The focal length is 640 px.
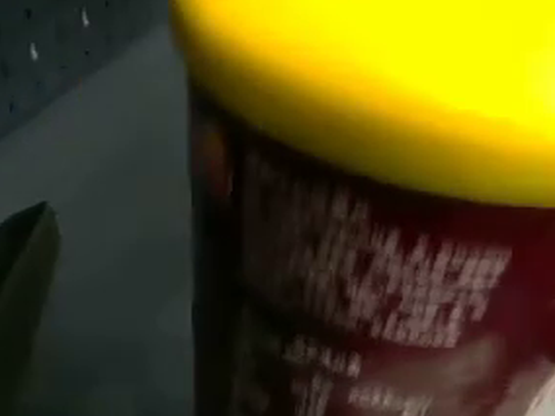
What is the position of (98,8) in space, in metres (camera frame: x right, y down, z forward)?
(-0.122, -0.135, 0.442)

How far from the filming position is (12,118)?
0.389m

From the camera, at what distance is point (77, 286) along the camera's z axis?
11.66 inches

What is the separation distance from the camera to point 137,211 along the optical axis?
13.39 inches

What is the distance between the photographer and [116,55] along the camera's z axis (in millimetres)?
472

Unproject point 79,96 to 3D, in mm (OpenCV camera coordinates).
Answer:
(-132, -73, 427)

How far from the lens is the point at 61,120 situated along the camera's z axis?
0.405 metres

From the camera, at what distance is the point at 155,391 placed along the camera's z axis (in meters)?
0.254

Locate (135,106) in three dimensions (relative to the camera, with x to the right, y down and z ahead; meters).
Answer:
(-0.093, -0.066, 0.422)

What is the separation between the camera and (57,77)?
1.376ft

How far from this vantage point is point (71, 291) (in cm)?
29.3

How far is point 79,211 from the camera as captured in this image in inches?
13.26

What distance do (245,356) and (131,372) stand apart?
0.187 m
